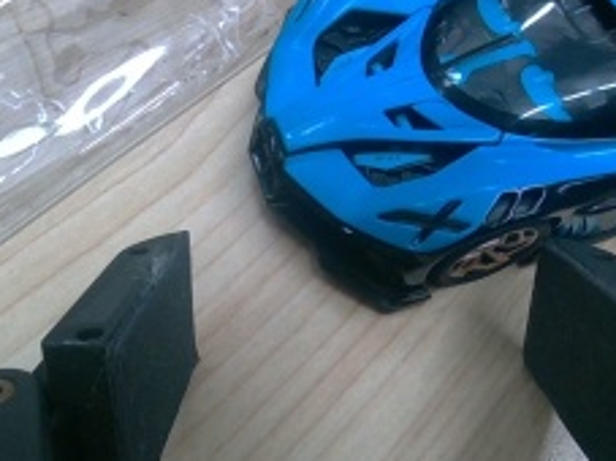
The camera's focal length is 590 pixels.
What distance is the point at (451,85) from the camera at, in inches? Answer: Its depth is about 4.2 inches.
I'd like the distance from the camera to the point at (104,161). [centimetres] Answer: It's roughly 12.9 centimetres from the lens.
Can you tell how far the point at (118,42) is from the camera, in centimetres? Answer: Close to 14.8 centimetres.
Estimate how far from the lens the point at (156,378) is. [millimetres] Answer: Approximately 76 millimetres.
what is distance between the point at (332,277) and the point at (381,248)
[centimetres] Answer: They're about 1.5 centimetres apart.
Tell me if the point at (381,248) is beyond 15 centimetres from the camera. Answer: No
